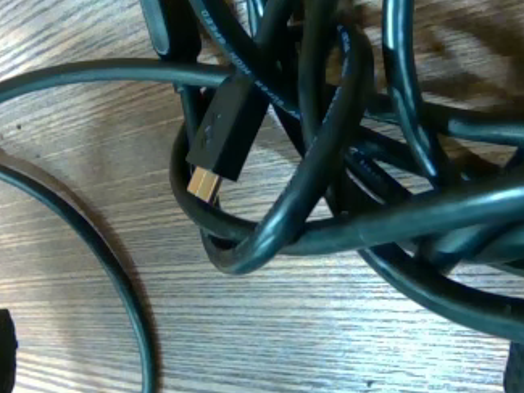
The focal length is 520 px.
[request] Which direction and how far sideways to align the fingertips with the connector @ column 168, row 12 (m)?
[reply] 0.026m to the left
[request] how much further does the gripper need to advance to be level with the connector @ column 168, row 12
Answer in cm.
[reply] 6.4cm
